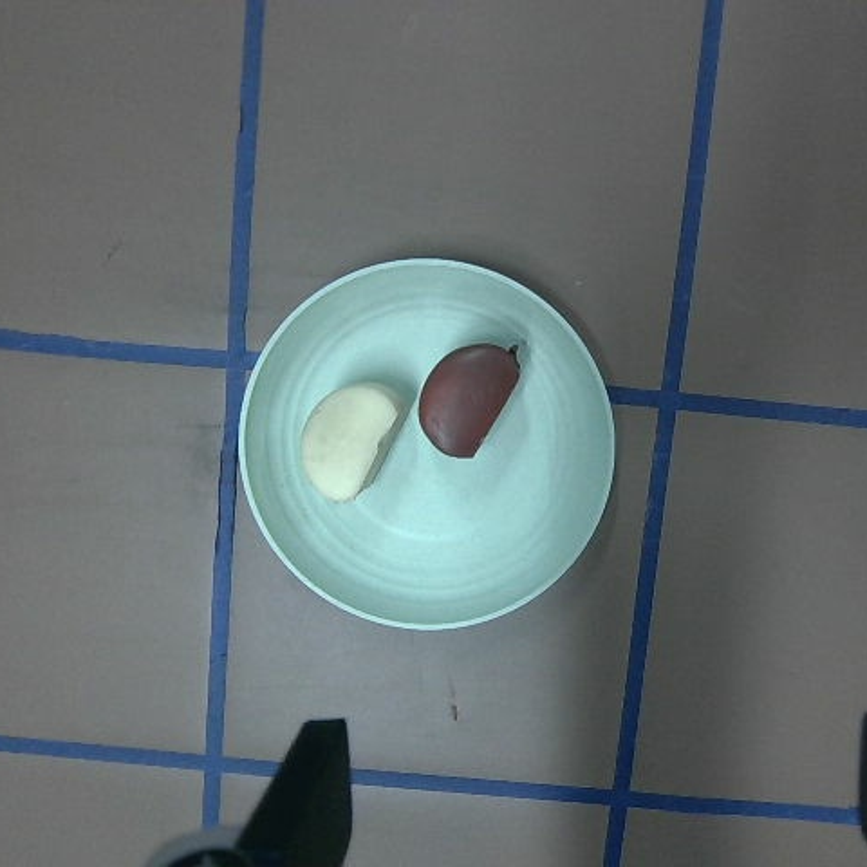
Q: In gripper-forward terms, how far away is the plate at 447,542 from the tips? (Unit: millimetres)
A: about 312 millimeters
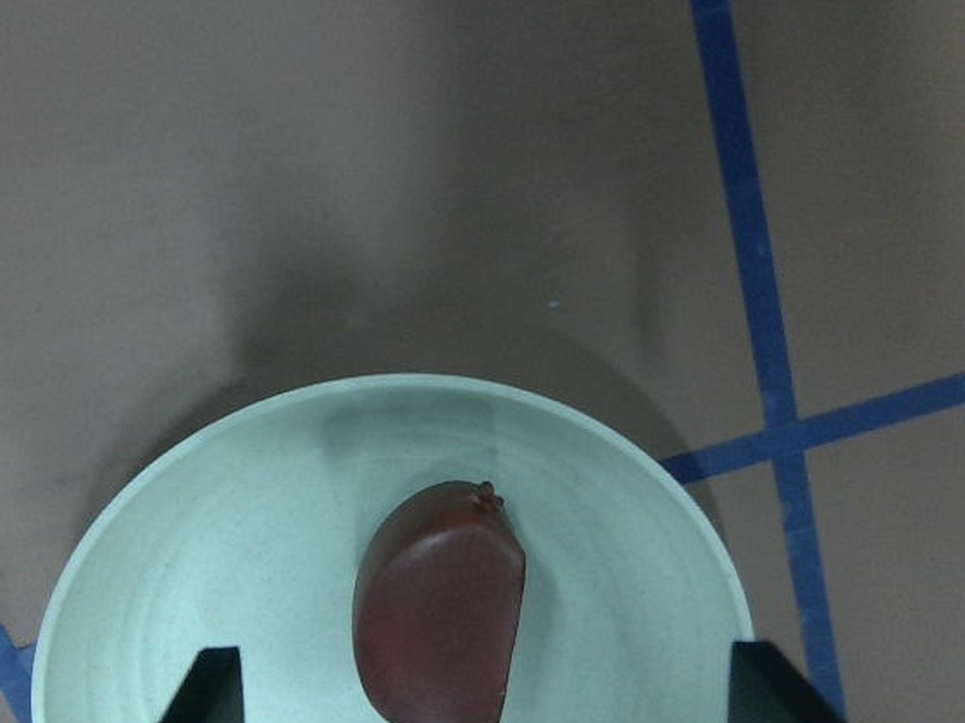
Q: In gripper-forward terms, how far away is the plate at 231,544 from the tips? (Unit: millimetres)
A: about 68 millimeters
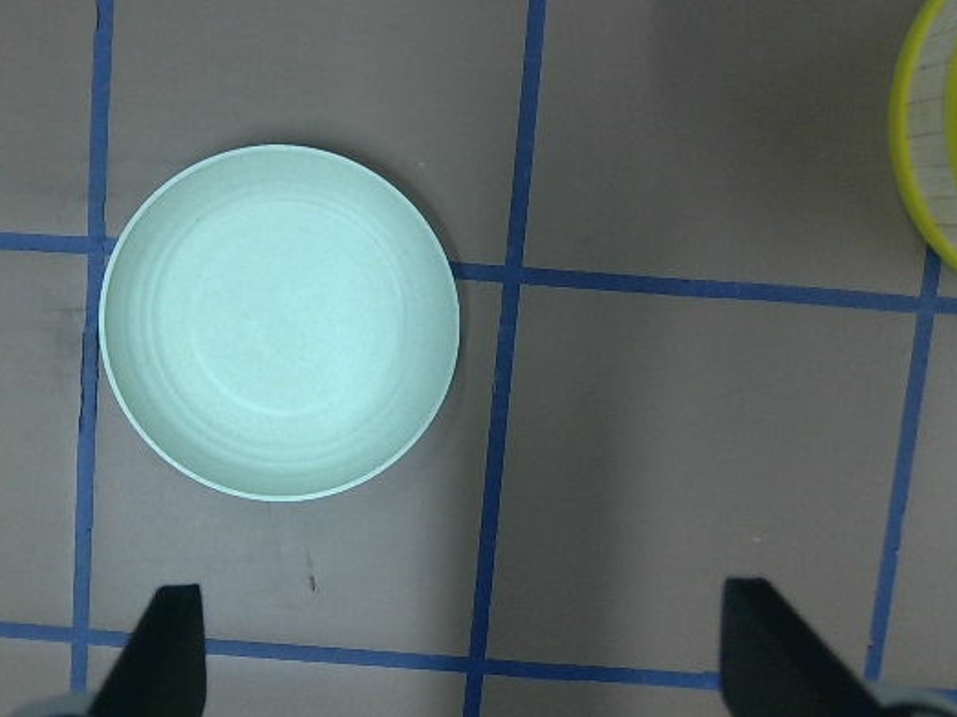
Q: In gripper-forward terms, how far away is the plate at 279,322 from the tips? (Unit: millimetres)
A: about 335 millimeters
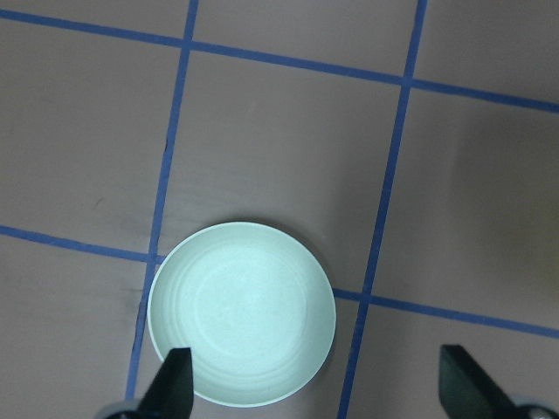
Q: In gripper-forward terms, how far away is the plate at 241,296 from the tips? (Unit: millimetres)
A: about 285 millimeters
